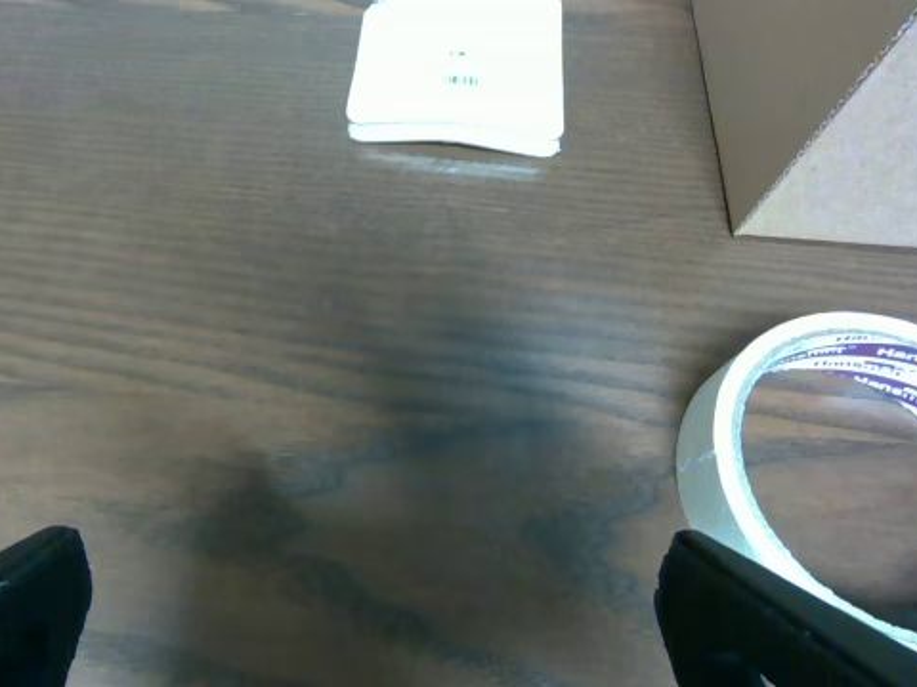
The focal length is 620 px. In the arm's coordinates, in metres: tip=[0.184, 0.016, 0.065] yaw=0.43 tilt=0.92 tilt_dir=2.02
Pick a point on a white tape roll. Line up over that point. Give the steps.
White tape roll: at (879, 350)
Where the gripper would land: (370, 602)
Error right in the image ~ 0.143 m
Error up in the image ~ 0.065 m
Image right, in the arm's axes = (cos(yaw), sin(yaw)) = (cos(0.43), sin(0.43)) = (0.909, 0.417)
Image up, in the arm's axes = (-sin(yaw), cos(yaw)) = (-0.417, 0.909)
Move = error right * image right + error up * image up = 0.143 * (0.909, 0.417) + 0.065 * (-0.417, 0.909) = (0.103, 0.119) m
Goal = tip + move = (0.184, 0.016) + (0.103, 0.119) = (0.287, 0.135) m
Length of the move = sqrt(0.103**2 + 0.119**2) = 0.157 m
Lined up already (within 0.02 m)? 0.157 >= 0.02, so no
